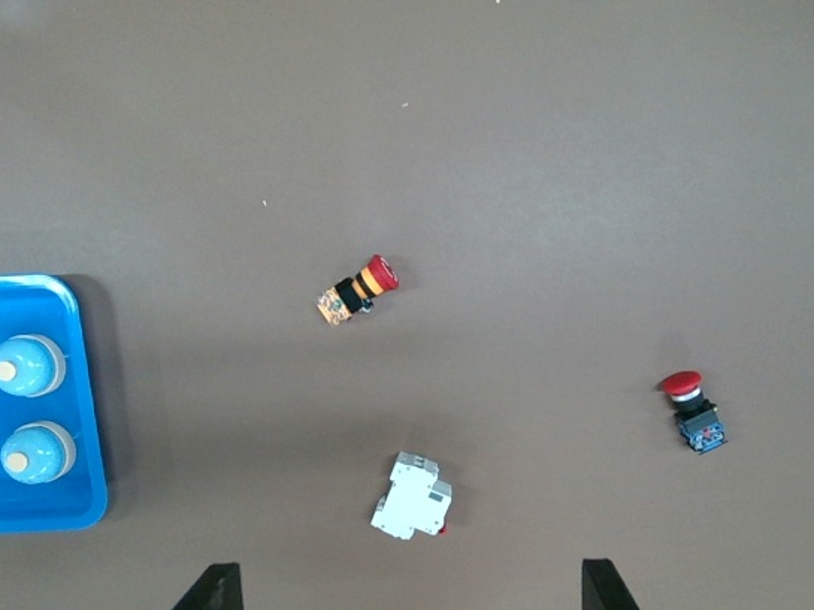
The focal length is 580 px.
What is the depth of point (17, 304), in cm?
58.4
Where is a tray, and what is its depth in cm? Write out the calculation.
Position in the image: (33, 302)
Opposite edges: (38, 275), (38, 531)
Size in the image = 531 - 275 = 256 px
Physical size ≈ 26.3 cm
Depth = focal length × physical size / size in the image = 580 × 26.3 / 256 = 59.6 cm
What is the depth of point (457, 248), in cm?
57.2
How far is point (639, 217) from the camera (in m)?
0.563
